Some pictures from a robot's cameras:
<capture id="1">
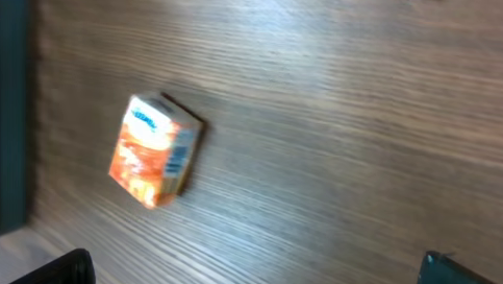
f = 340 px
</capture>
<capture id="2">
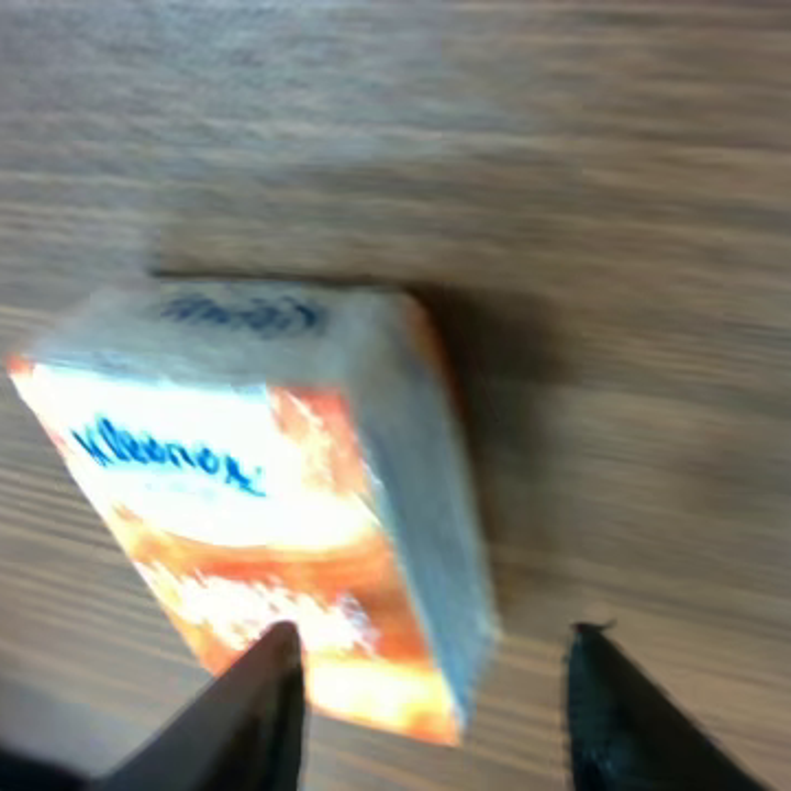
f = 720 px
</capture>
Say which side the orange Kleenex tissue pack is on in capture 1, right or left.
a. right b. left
b
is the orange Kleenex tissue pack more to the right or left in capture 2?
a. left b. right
a
